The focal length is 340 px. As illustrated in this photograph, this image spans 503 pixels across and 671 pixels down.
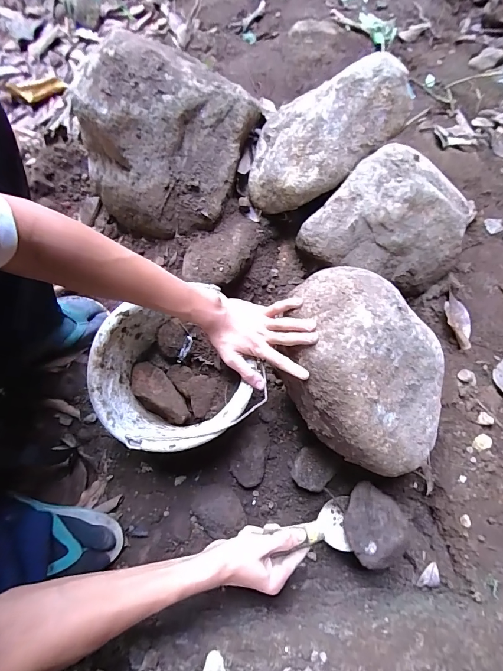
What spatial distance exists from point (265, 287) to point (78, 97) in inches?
16.87

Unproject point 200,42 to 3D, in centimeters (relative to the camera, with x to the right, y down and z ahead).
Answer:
(-12.4, -71.4, 83.6)

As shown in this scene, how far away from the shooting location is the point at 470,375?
1.825 feet

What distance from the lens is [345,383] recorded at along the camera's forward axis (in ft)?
1.37

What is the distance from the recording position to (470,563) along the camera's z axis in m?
0.49

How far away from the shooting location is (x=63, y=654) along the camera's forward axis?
1.050 feet

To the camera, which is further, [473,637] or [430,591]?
[430,591]

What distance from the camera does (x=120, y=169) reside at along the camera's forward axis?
0.61 meters

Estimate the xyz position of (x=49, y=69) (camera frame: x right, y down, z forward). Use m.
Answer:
(-0.494, -0.650, 0.839)

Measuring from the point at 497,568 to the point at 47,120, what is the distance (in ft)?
3.96

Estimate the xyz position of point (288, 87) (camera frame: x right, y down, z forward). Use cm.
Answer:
(8.7, -58.3, 80.8)

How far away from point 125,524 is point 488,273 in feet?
2.53

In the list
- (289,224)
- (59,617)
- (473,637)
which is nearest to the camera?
(59,617)

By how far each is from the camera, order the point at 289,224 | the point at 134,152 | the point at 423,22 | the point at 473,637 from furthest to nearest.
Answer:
the point at 423,22 > the point at 289,224 > the point at 134,152 > the point at 473,637

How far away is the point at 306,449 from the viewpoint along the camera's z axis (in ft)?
1.94

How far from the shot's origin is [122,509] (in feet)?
1.90

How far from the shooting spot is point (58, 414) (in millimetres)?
611

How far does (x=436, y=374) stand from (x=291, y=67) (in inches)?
29.98

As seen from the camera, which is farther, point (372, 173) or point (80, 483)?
point (80, 483)

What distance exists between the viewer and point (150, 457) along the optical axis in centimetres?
63.0

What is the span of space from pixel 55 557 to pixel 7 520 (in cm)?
8.7

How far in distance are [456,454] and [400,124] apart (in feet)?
1.79

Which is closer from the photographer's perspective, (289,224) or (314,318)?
(314,318)
